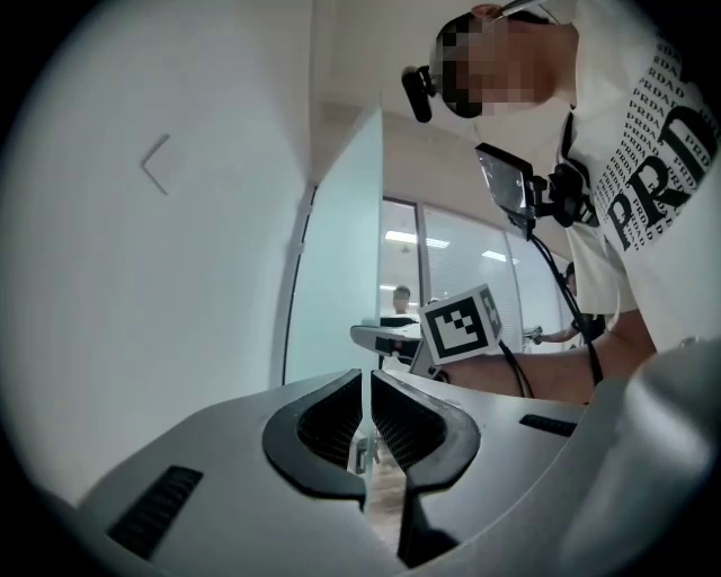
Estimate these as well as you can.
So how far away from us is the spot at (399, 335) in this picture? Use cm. Roughly 20 cm from the viewpoint.
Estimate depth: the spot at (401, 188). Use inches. Roughly 58 in.
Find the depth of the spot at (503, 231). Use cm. I'd estimate 169 cm.
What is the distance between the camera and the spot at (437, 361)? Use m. I'd say 0.16 m.
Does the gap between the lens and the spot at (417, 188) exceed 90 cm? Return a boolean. true
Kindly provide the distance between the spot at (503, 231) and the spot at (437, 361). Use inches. Approximately 93 in.
